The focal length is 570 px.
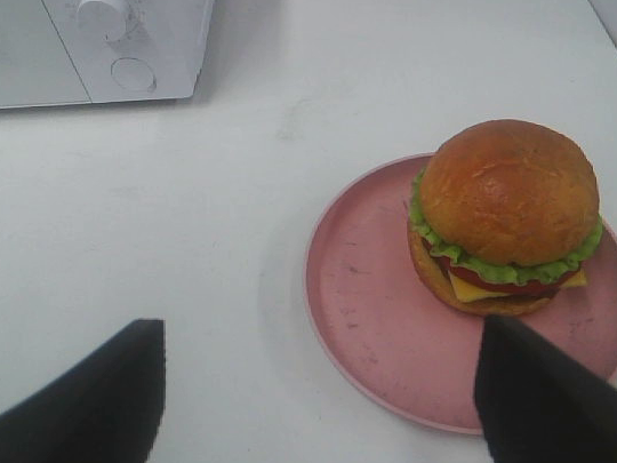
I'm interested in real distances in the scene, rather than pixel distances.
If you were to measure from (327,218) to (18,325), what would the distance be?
0.219 m

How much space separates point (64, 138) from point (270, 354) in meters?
0.283

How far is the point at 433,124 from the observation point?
482 millimetres

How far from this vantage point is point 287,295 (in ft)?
1.274

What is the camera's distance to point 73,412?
0.270 ft

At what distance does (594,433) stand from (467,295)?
0.907 feet

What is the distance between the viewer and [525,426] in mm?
99

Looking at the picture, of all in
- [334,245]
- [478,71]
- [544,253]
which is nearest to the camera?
[544,253]

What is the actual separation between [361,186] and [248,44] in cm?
23.2

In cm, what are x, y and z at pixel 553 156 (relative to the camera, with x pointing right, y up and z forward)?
(14.1, 4.3, 32.5)

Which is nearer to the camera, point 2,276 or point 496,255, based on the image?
point 496,255

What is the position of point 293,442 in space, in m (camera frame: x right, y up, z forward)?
(-0.009, -0.119, 0.328)

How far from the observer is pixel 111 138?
0.499 meters

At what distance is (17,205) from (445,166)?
332 millimetres

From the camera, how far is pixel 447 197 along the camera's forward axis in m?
0.341

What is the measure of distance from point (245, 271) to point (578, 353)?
0.721 feet

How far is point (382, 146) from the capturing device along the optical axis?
1.539 feet

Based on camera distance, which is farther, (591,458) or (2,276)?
(2,276)

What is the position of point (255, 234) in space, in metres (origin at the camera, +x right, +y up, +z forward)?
(-0.039, -0.002, 0.422)

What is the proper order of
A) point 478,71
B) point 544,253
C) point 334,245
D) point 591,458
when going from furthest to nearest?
point 478,71
point 334,245
point 544,253
point 591,458

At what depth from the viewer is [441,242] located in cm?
35.4

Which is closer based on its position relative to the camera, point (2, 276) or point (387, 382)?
point (387, 382)

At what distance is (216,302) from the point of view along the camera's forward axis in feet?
1.277
